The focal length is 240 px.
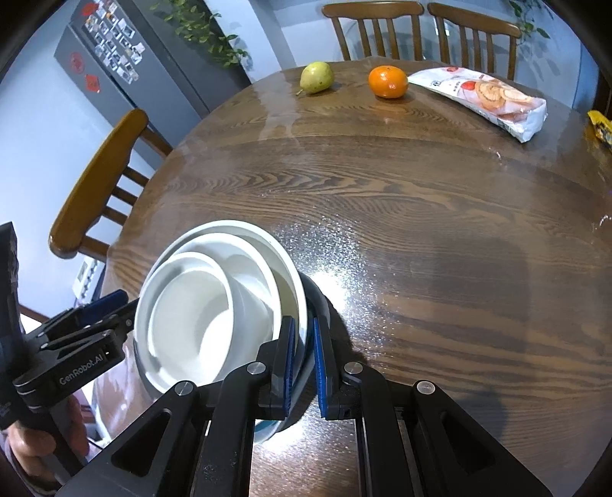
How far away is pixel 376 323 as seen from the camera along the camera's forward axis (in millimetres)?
166

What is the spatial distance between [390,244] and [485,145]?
0.196 meters

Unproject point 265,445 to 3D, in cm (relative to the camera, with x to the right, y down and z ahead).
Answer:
(-3.1, 14.8, 14.6)

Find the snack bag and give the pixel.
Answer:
(486, 98)

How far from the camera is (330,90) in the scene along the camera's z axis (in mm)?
333

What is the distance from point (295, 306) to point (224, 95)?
1.364 m

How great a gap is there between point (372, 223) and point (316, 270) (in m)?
0.066

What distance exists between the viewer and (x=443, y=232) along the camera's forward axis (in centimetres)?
17.7

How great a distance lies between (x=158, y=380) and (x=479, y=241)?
26.7cm

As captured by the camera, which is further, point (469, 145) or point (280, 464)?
point (469, 145)

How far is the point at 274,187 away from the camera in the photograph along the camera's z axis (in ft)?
0.847

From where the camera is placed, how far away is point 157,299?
14.1cm

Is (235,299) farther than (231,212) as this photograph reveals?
No

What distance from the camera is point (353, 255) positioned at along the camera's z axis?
195 millimetres

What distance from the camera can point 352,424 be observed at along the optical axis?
13.8 centimetres

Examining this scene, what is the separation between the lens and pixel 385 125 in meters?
0.254

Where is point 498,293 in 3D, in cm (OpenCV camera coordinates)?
(15.7, 2.5, 14.1)

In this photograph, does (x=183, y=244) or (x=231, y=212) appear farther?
(x=231, y=212)
